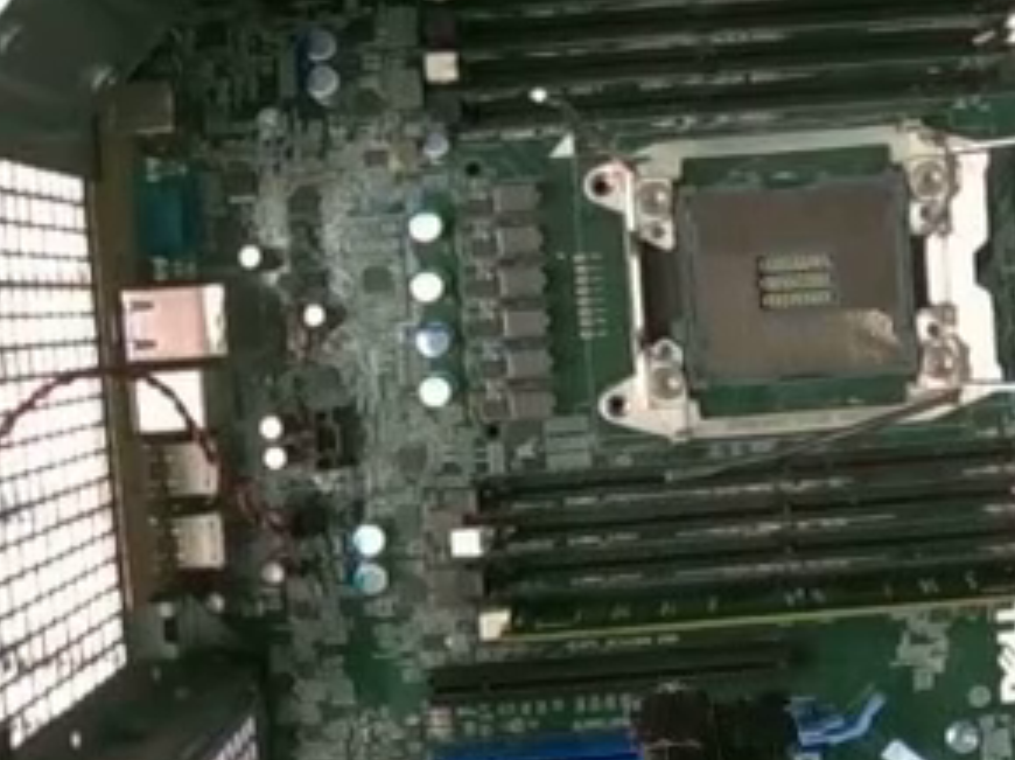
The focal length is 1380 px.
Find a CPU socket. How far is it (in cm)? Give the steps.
Location: (803, 264)
Edge pixels: (627, 292), (973, 270)
Size in the image = √((973 − 627)² + (292 − 270)²) = 347 px
Actual size ≈ 8.6 cm
Depth = focal length × actual size / size in the image = 1380 × 8.6 / 347 = 34.2 cm
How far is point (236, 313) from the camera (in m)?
0.347
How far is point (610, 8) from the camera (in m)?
0.348
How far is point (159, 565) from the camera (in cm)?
33.2
